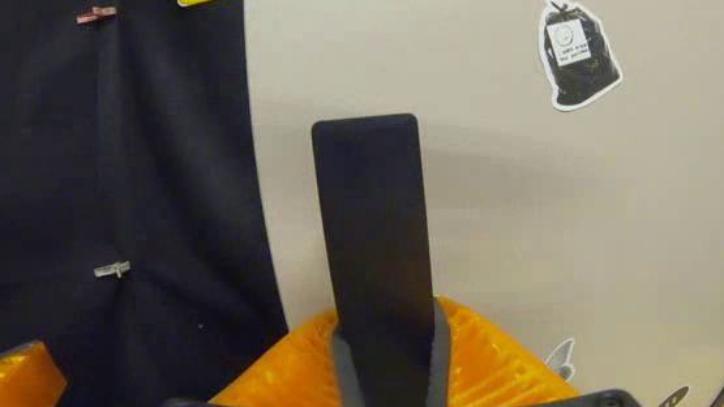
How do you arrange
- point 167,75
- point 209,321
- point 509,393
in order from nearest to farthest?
point 509,393 < point 167,75 < point 209,321

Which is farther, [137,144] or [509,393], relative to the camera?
[137,144]

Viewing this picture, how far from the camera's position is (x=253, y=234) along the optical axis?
0.874 m

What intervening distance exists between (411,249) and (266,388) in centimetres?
5.2

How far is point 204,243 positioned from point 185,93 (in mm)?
374

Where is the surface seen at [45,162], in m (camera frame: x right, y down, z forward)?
(-0.717, -0.055, 0.750)

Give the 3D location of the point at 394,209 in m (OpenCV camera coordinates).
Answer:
(0.007, 0.002, 0.097)

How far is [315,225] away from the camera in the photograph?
0.128 metres

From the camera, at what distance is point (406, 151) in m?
0.093

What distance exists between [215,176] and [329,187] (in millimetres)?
815

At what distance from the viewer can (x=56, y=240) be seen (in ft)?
2.567

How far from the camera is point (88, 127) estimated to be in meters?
0.842

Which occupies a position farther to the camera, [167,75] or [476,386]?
[167,75]

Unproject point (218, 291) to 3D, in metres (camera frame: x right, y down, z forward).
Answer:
(-0.329, 0.243, 0.920)

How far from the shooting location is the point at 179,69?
2.662ft

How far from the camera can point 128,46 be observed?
808mm

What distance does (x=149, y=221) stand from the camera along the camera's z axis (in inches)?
35.12

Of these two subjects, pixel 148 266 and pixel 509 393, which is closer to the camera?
pixel 509 393

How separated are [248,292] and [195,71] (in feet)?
1.854

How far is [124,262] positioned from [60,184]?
0.266 m

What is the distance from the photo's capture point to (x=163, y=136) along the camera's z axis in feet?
2.766

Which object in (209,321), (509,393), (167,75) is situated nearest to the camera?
(509,393)

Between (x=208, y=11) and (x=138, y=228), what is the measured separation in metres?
0.591
